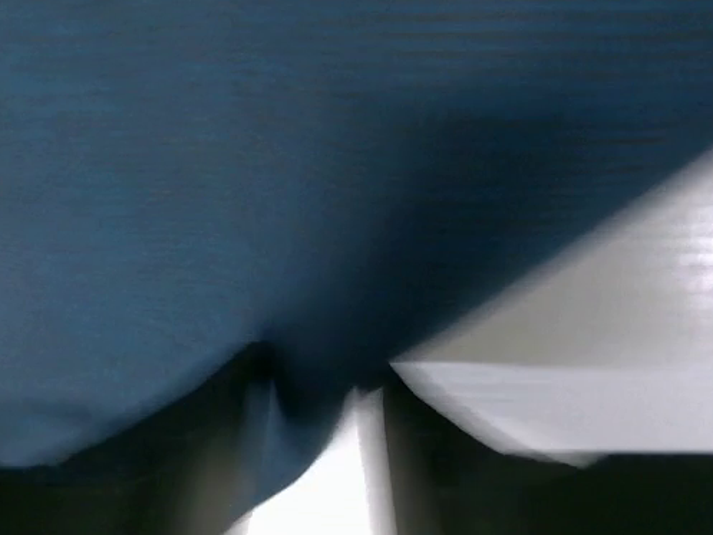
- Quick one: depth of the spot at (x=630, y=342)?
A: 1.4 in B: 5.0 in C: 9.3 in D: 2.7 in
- B
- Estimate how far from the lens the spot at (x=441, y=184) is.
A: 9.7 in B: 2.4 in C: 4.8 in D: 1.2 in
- C
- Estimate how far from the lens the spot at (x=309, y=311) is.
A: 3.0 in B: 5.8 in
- B
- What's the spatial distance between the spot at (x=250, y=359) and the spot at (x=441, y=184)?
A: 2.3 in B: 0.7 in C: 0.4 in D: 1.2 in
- A
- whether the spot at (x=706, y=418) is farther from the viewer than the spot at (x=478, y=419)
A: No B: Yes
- A
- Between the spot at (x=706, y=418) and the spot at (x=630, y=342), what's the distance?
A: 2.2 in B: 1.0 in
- B
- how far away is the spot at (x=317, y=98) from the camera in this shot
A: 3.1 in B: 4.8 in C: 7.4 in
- B
